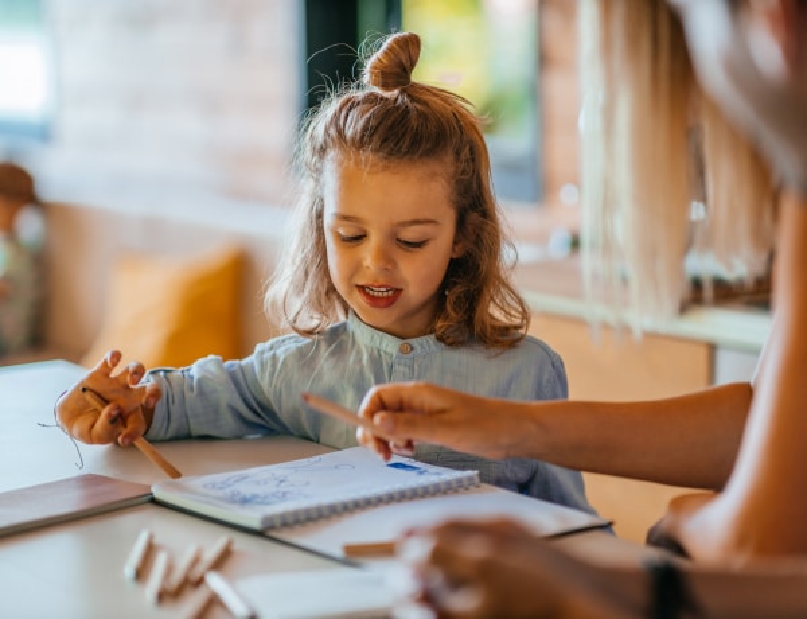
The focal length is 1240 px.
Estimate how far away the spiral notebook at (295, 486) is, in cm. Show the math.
Endpoints: (152, 494), (479, 480)
Real size ≈ 31.7 cm
Apparent size = √((479 − 152)² + (494 − 480)²) = 327 px
Distance from the camera = focal length × real size ÷ apparent size = 1240 × 31.7 ÷ 327 = 120.2 cm
